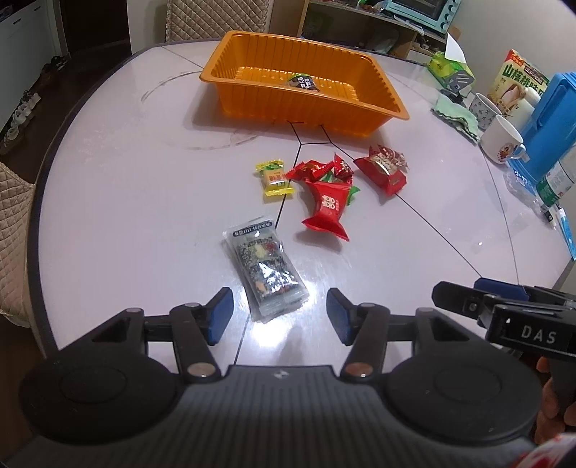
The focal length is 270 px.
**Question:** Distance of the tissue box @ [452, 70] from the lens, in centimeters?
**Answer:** 55.7

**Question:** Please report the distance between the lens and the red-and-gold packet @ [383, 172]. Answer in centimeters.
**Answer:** 29.8

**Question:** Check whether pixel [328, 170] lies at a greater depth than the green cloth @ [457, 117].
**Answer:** no

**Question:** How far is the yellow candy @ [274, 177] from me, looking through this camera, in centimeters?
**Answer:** 28.2

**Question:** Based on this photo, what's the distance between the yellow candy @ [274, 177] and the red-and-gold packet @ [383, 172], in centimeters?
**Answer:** 13.0

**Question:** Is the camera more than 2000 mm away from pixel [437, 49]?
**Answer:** no

